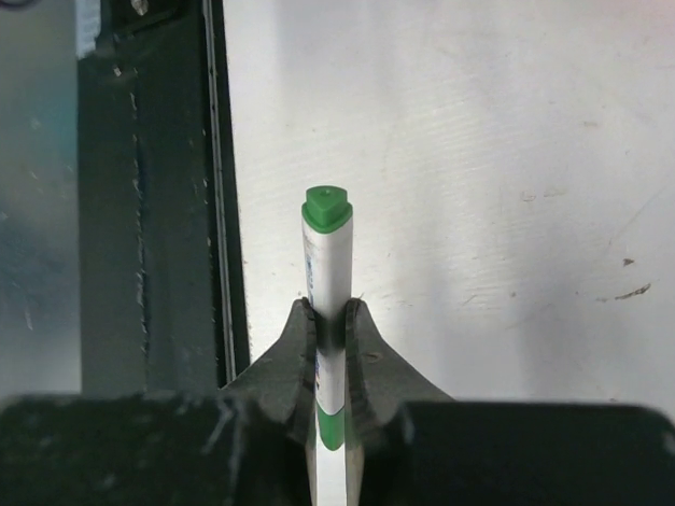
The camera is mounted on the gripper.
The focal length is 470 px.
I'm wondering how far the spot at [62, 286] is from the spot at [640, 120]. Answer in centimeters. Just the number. 43.0
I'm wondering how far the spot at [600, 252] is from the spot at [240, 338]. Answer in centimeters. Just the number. 23.0
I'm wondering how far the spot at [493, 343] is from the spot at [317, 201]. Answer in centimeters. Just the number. 18.9
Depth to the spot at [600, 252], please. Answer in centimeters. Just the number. 24.9
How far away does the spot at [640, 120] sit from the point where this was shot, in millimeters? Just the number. 248
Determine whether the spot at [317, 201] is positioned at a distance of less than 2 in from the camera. No
